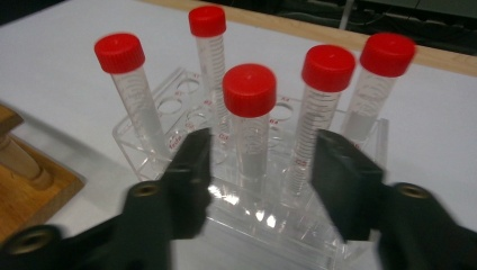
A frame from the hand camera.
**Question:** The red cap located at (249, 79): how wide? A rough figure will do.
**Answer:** About 2 centimeters across.

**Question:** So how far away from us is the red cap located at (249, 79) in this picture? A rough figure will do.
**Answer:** Close to 9 centimeters.

